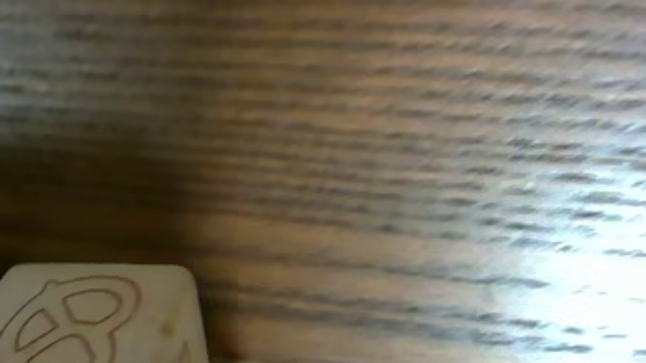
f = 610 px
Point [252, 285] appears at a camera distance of 87 mm.
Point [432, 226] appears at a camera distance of 79 mm.
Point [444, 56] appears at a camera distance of 68 mm.
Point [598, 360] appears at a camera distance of 89 mm.
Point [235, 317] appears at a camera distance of 90 mm.
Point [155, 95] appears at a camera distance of 72 mm.
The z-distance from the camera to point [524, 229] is 79 mm.
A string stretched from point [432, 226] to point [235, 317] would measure 32 mm.
